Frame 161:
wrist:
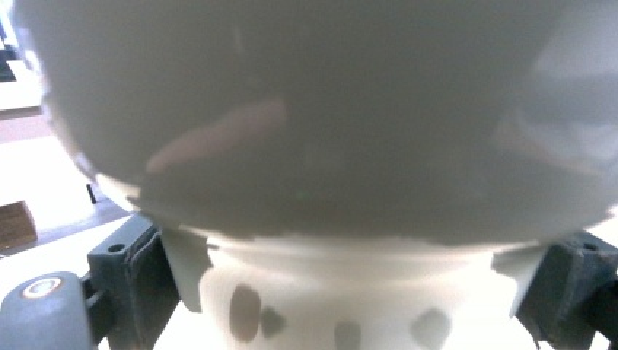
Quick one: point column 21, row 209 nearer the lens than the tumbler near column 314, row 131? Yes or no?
no

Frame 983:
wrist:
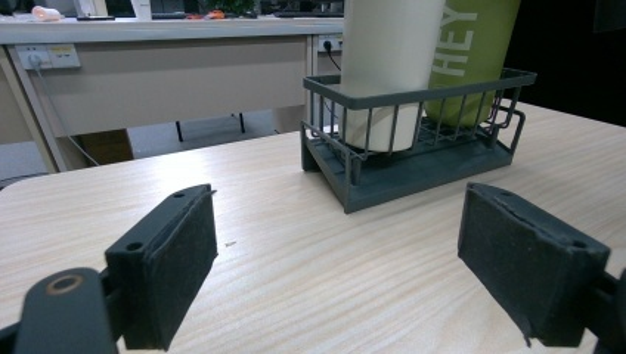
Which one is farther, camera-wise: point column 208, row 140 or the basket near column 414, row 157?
point column 208, row 140

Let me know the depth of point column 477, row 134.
around 37.6cm

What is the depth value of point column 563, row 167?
around 37.2cm

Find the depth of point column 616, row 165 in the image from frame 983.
around 38.0cm

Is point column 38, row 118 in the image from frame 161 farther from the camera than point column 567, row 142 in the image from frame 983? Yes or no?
yes

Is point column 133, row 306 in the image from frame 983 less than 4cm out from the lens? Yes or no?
no

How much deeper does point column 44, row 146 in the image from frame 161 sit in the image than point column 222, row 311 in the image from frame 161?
around 116.9cm

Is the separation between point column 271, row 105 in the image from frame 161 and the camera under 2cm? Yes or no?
no

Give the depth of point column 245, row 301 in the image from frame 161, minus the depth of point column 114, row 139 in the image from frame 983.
-164.7cm

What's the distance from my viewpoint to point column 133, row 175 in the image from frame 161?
around 5.2cm

